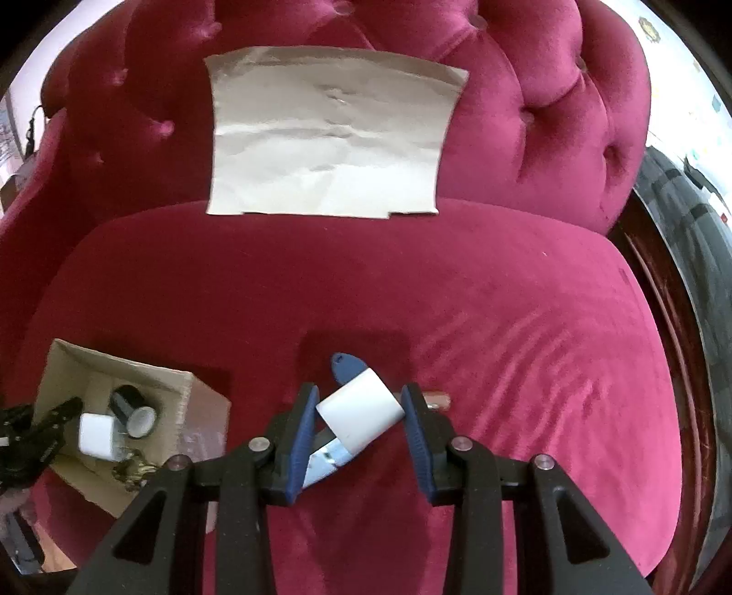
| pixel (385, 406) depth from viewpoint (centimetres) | 11.6 |
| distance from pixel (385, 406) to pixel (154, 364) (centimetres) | 24.3 |
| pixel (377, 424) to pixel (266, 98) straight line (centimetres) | 36.8 |
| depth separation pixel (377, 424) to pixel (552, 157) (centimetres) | 18.8 |
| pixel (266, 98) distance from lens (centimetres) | 25.7 |
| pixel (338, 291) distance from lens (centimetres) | 27.0 |
